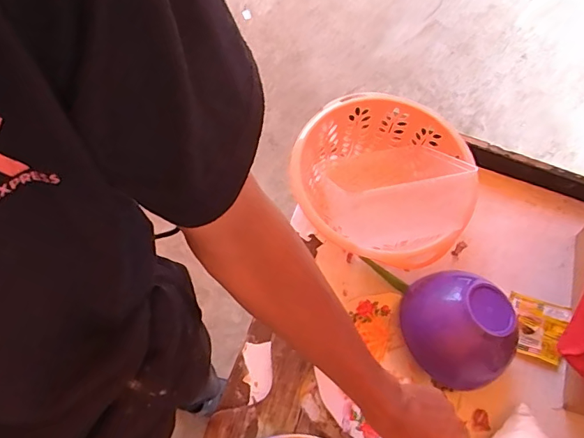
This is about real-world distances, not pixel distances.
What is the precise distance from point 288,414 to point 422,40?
1593 millimetres

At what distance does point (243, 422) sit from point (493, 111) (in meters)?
1.468

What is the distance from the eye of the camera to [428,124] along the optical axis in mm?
663

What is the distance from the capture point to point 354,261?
653 millimetres

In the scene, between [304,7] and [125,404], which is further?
[304,7]

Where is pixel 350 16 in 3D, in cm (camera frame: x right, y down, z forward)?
(22.3, -77.1, 175.2)

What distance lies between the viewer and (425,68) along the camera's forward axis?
5.568 feet

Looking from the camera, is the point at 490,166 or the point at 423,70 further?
the point at 423,70

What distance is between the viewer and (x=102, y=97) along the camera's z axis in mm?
225

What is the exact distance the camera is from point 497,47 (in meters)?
1.690

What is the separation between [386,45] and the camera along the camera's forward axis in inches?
69.57

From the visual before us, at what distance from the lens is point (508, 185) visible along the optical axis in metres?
0.725

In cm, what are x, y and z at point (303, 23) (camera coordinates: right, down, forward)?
(4.4, -72.6, 171.0)

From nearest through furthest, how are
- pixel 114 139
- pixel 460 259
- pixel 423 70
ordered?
pixel 114 139
pixel 460 259
pixel 423 70

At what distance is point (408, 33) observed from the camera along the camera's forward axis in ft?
5.812

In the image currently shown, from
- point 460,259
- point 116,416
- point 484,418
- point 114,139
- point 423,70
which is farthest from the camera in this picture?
point 423,70

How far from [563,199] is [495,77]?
1133 mm

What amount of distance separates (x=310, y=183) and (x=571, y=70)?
1.474 metres

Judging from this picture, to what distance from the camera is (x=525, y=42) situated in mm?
1709

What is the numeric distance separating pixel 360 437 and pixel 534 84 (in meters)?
1.555

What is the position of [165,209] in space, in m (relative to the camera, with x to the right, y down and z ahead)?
(-0.074, -0.005, 0.269)

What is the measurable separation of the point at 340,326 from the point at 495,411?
0.327 metres

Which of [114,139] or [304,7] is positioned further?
[304,7]
